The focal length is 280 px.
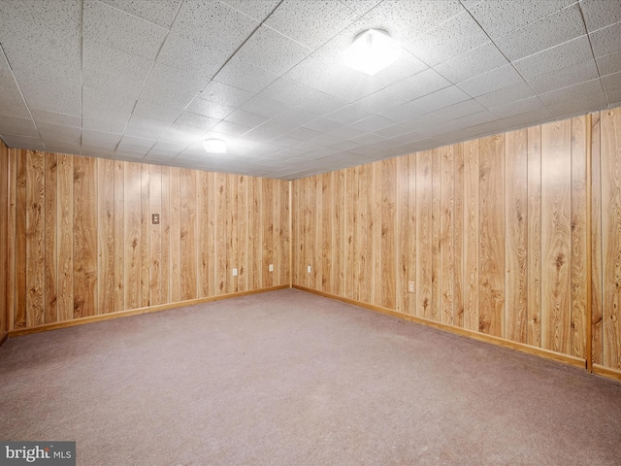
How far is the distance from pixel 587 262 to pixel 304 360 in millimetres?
2692

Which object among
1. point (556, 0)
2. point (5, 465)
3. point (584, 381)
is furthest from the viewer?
point (584, 381)

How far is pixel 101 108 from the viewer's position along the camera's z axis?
90.0 inches

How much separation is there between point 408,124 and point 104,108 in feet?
8.68

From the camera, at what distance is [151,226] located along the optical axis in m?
4.39

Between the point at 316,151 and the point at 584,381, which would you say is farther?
the point at 316,151

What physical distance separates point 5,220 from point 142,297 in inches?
71.2

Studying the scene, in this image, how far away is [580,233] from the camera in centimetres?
253

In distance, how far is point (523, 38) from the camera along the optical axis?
1461 millimetres

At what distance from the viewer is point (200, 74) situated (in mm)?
1788

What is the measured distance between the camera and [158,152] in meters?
3.71

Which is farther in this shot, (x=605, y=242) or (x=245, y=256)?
(x=245, y=256)

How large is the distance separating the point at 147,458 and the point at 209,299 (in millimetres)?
3452

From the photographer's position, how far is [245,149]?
3.59 m

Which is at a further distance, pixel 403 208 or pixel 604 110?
pixel 403 208

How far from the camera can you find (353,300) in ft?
15.4

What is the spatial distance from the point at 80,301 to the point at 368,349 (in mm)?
3835

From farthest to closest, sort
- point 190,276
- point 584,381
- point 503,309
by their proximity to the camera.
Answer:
point 190,276, point 503,309, point 584,381

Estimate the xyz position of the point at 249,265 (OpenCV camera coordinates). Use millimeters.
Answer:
(-1174, 629, 5473)

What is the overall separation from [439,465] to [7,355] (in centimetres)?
397

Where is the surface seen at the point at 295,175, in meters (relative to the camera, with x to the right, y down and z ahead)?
(-0.29, -1.10, 5.40)

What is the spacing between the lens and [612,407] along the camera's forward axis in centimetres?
198

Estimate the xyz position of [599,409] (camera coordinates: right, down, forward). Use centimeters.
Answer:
(200, 122, 196)
